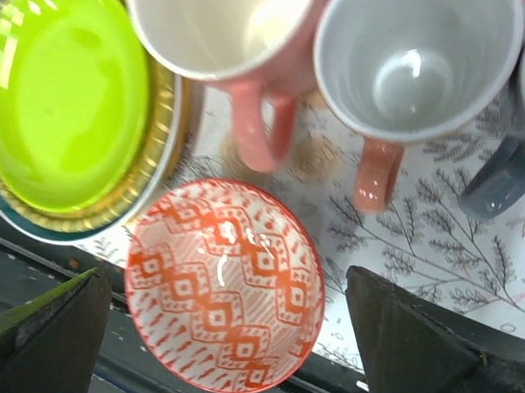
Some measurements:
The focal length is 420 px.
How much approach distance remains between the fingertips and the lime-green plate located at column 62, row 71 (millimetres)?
~177 millimetres
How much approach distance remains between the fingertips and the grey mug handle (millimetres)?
~32 millimetres
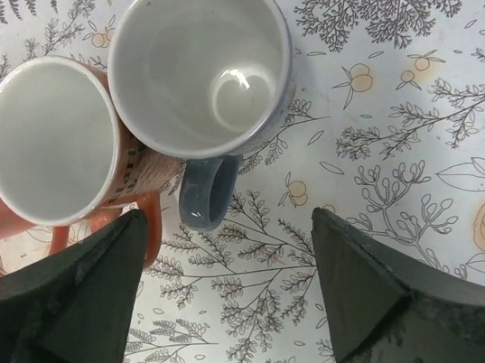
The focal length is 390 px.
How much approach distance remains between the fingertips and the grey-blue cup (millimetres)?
~87 millimetres
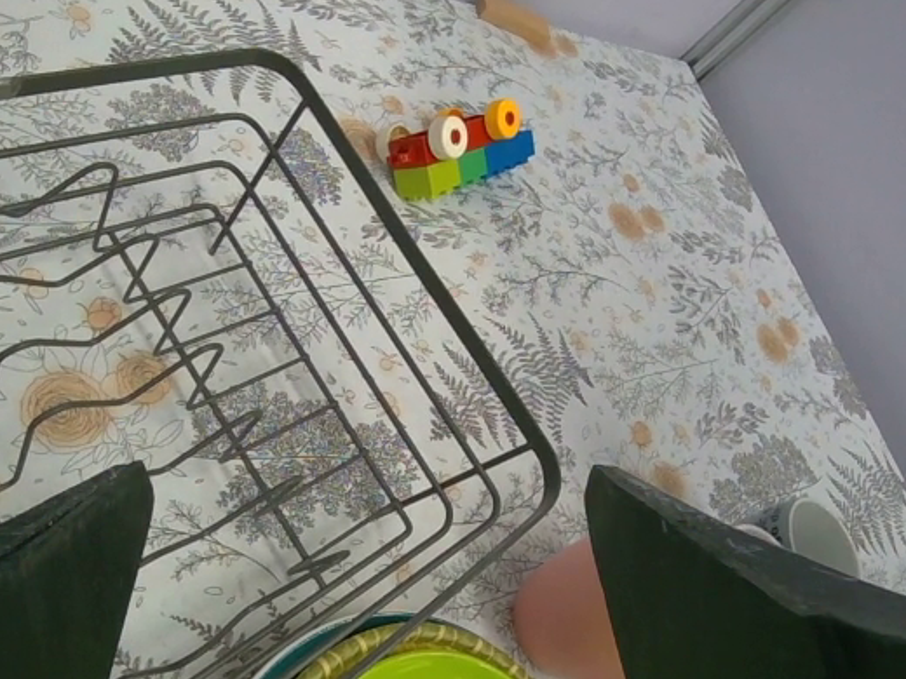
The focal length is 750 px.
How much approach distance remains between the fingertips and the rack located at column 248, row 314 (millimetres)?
~221 millimetres
